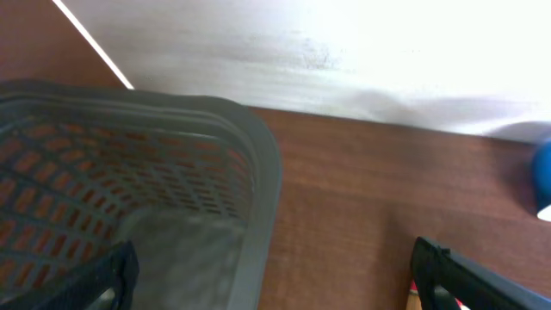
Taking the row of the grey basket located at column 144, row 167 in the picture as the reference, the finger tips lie below it.
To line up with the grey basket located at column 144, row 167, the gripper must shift left.
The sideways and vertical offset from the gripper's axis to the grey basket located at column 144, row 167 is 15.6 centimetres to the left and 8.5 centimetres down.
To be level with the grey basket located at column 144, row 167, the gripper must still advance 21.8 centimetres.
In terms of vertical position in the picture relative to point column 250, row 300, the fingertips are further up.
